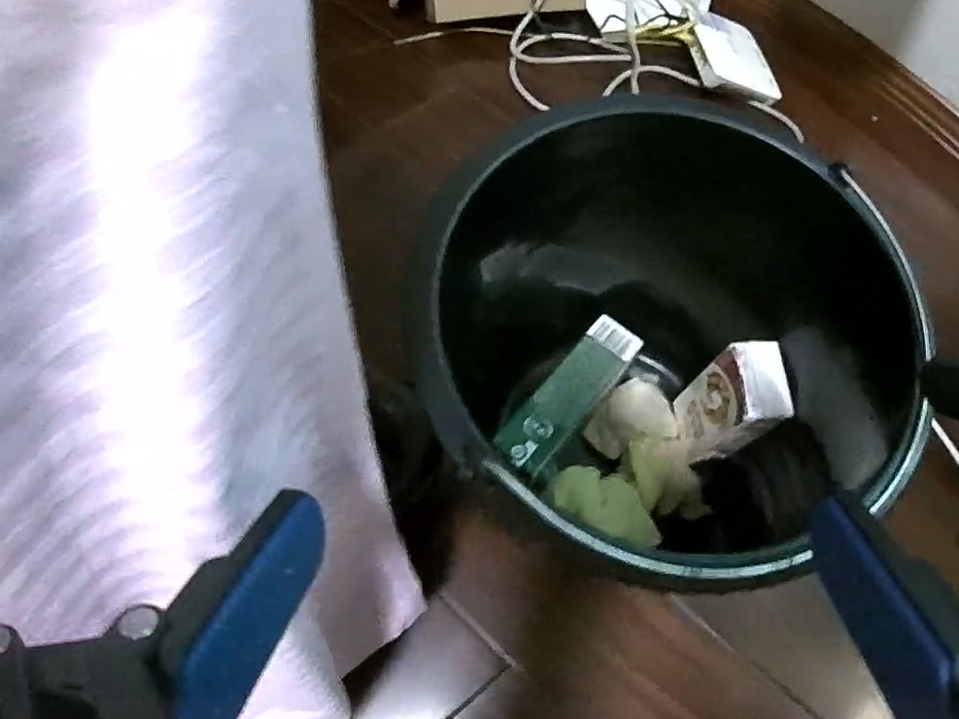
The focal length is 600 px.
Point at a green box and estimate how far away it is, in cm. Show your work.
Location: (567, 391)
Edges: (546, 375), (590, 415)
Apparent span = sqrt((590 - 546)**2 + (415 - 375)**2) = 59 px
True span ~ 4.2 cm
Depth = focal length * true span / apparent span = 600 * 4.2 / 59 = 42.7 cm
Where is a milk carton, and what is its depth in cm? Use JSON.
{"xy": [734, 393], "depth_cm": 36.5}
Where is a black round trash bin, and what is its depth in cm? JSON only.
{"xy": [898, 444], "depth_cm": 22.1}
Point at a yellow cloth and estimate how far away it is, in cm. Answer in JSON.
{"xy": [613, 501], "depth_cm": 38.8}
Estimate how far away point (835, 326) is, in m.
0.32
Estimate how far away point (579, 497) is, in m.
0.39
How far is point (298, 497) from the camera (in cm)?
10.1
